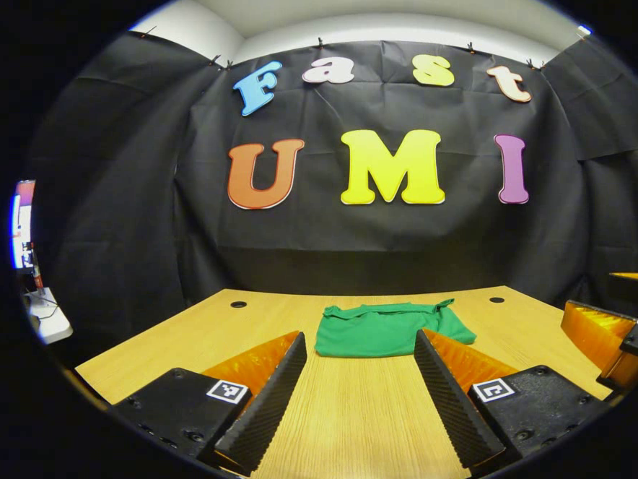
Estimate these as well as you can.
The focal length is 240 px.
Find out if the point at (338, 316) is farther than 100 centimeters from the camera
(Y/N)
N
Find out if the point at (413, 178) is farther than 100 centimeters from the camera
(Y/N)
N
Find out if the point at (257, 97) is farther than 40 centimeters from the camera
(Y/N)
Y
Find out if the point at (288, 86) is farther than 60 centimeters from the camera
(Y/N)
Y
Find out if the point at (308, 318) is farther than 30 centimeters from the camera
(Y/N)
Y
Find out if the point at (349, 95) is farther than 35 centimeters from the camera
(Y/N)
Y
